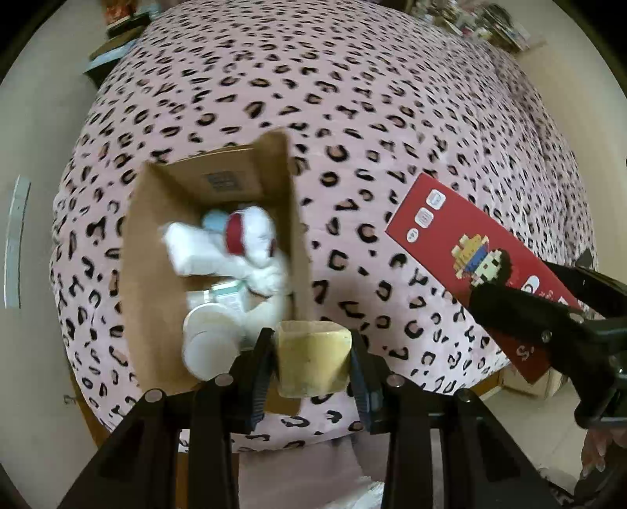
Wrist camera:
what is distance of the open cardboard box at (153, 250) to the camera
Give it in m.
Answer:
approx. 0.202 m
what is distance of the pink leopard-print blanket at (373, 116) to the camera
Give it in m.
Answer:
approx. 0.382 m
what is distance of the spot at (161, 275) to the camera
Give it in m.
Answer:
approx. 0.217 m
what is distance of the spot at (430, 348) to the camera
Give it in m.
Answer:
approx. 0.365 m
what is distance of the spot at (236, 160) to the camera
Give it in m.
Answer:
approx. 0.194 m
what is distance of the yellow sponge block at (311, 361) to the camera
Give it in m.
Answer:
approx. 0.095 m
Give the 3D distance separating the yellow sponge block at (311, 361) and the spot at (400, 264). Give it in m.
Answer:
approx. 0.304 m
